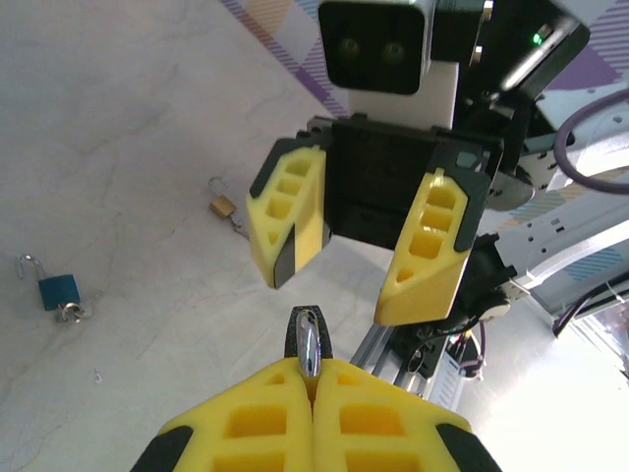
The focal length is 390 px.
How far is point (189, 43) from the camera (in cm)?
61.8
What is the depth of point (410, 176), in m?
0.19
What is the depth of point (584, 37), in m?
0.21
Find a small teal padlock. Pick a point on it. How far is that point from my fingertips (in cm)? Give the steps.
Where the fingertips would meet: pixel (312, 383), depth: about 9.3 cm
Small teal padlock: pixel (57, 290), depth: about 30.5 cm
Forward = object depth - fingertip depth = 30.5 - 9.3 = 21.2 cm
Right of the fingertips: about -20.2 cm
Down from the fingertips: about 0.7 cm
Total distance = sqrt(forward^2 + right^2 + down^2) = sqrt(21.2^2 + (-20.2)^2 + 0.7^2) = 29.3 cm
